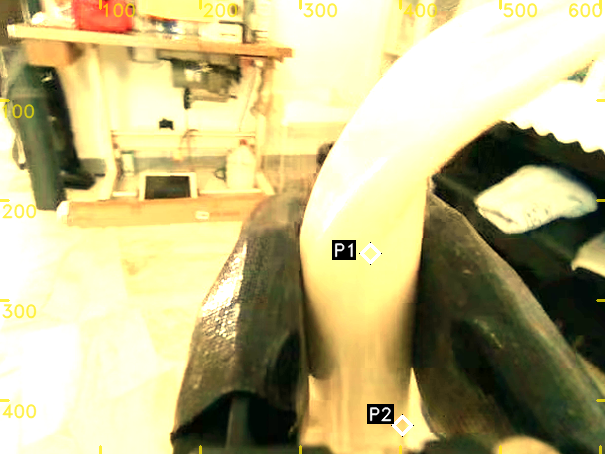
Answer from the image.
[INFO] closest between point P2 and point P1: point P1
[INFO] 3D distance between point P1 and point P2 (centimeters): 4.4
